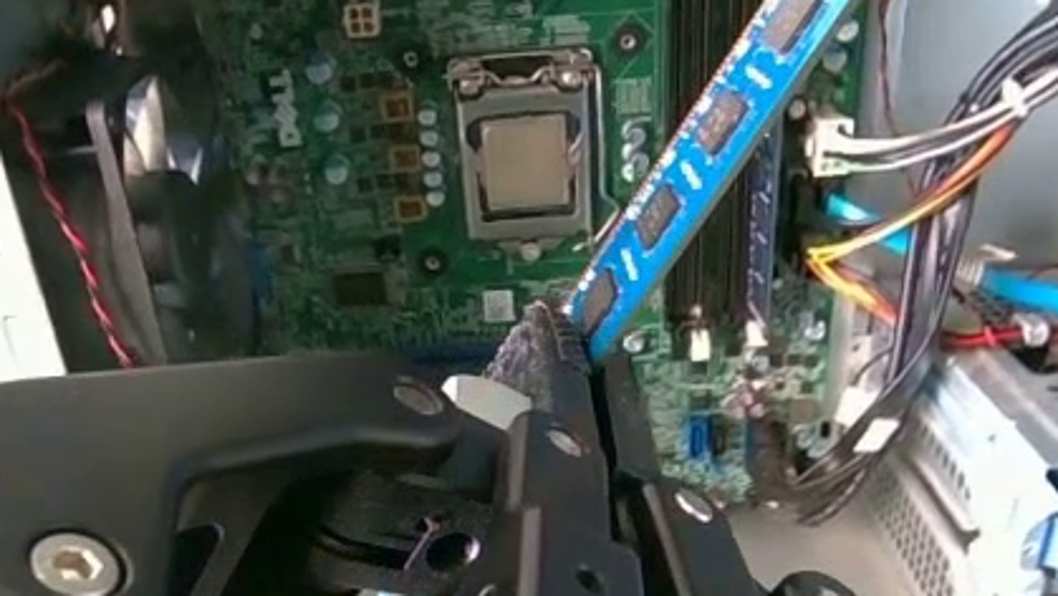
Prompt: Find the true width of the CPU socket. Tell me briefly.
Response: 46 mm wide.

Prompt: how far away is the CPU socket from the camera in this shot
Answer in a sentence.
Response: The depth is 344 mm.

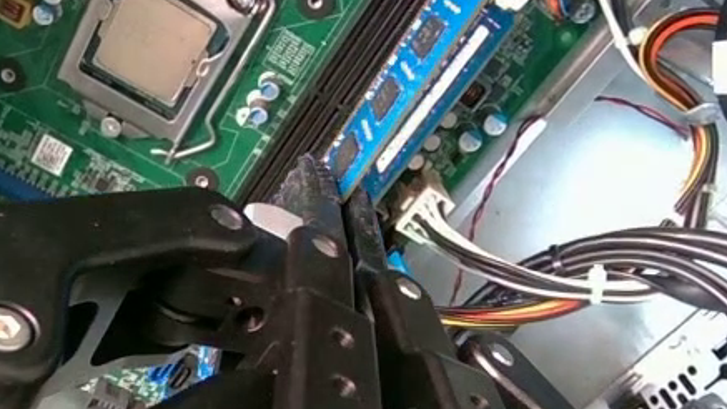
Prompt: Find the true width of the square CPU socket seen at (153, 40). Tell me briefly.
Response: 31 mm wide.

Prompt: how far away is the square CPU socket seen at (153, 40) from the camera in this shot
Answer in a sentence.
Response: The depth is 209 mm.

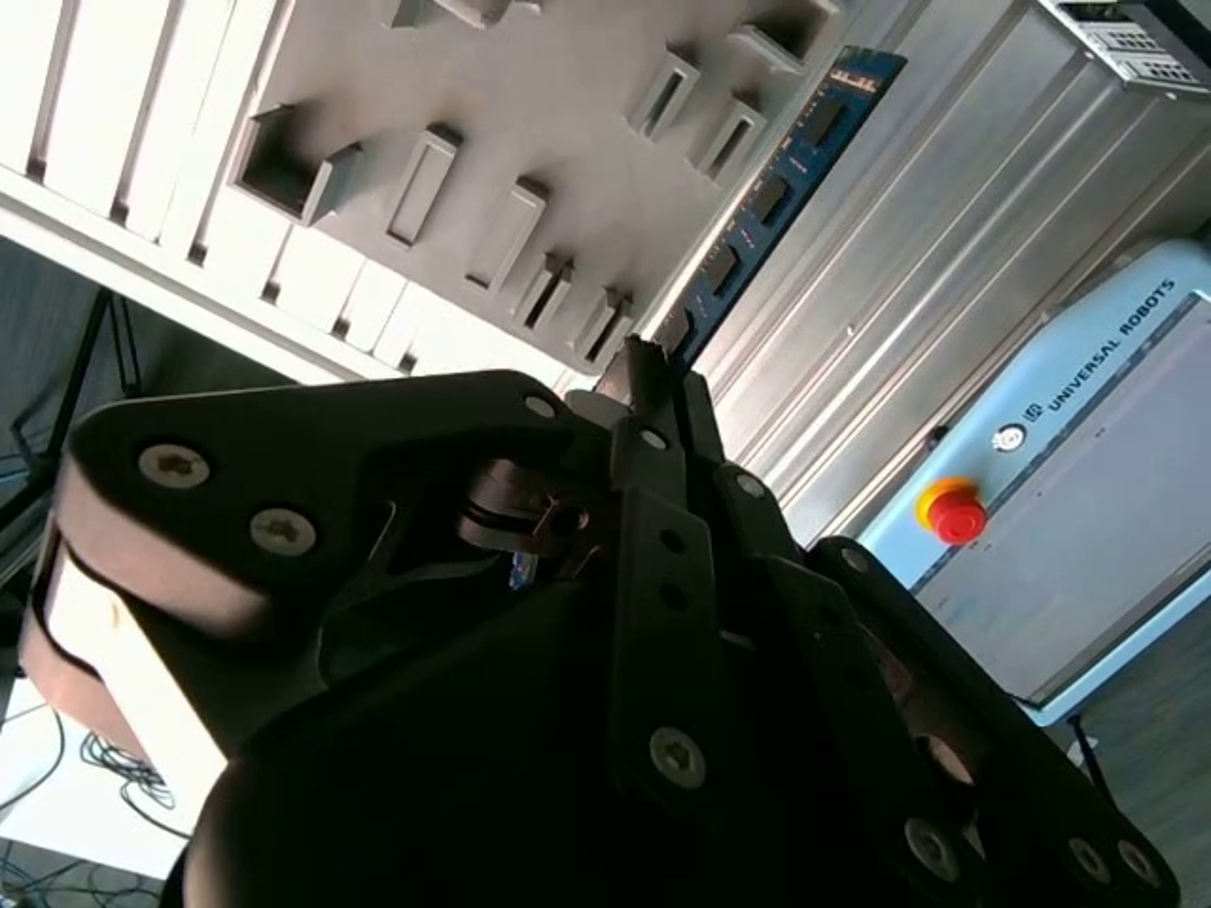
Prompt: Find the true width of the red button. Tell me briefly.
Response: 26 mm wide.

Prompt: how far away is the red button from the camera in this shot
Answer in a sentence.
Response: The depth is 400 mm.

